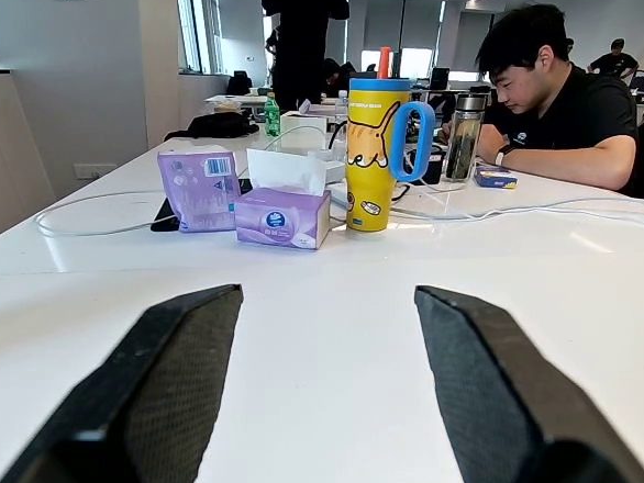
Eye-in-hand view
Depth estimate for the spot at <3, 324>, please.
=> Approximately 313 mm
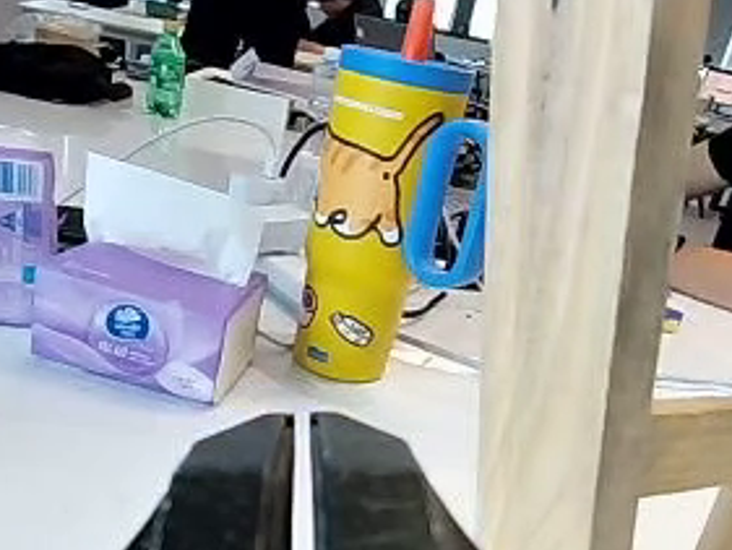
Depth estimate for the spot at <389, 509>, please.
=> Approximately 71 mm
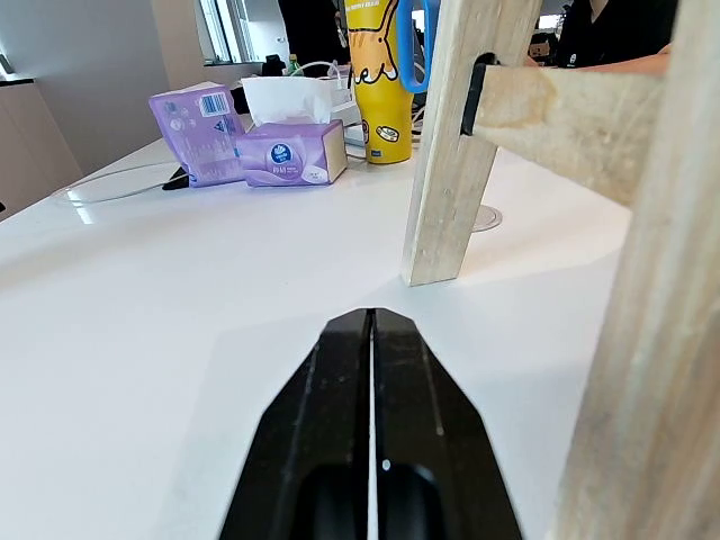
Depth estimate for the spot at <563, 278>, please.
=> Approximately 217 mm
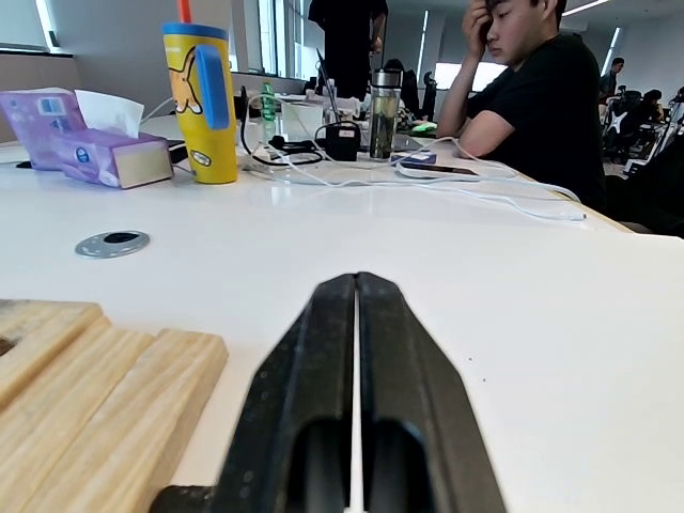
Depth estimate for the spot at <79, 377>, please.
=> Approximately 145 mm
